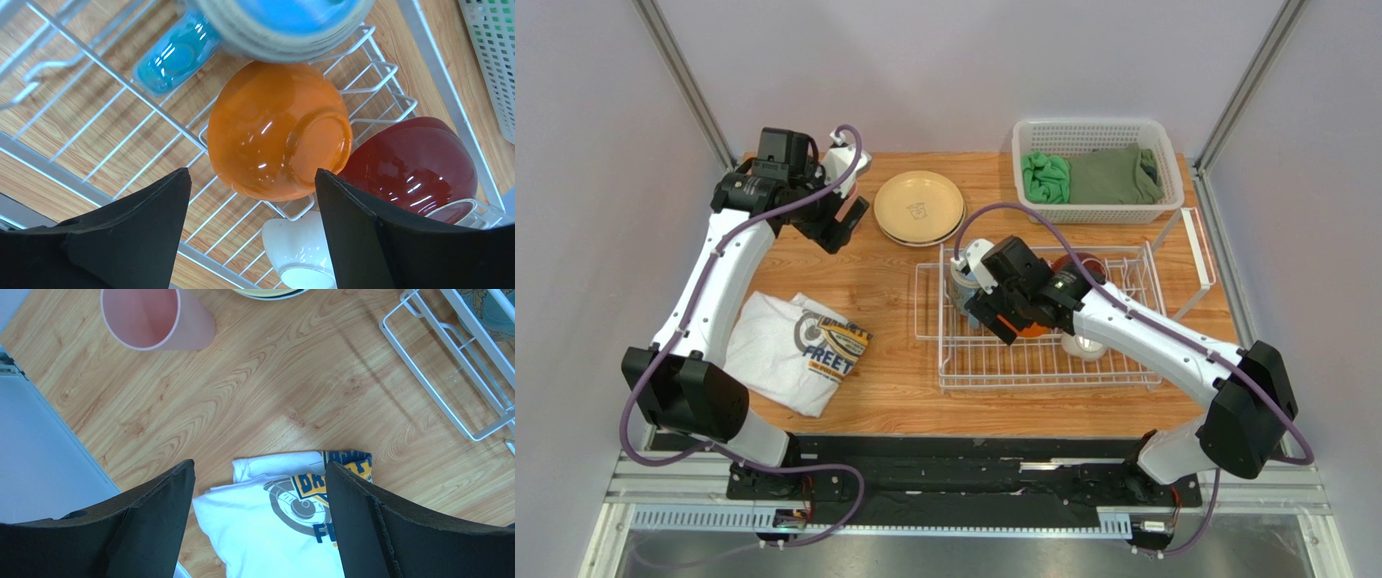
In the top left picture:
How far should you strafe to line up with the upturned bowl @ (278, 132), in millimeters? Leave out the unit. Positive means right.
+15
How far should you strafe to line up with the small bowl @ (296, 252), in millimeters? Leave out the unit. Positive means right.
+37
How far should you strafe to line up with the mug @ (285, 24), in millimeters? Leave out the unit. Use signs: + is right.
+12
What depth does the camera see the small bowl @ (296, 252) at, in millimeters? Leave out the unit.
221
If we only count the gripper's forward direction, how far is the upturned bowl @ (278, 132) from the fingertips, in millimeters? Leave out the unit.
22
